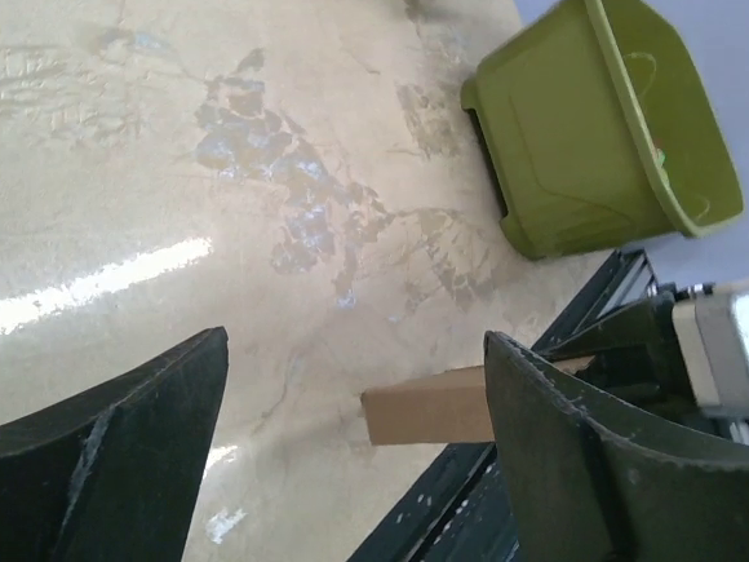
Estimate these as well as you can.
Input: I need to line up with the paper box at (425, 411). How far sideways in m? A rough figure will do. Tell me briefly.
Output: Approximately 0.03 metres to the right.
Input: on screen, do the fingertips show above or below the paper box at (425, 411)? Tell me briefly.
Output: In the frame, the fingertips are above the paper box at (425, 411).
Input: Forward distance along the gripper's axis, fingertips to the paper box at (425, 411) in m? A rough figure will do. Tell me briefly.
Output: Close to 0.02 metres.
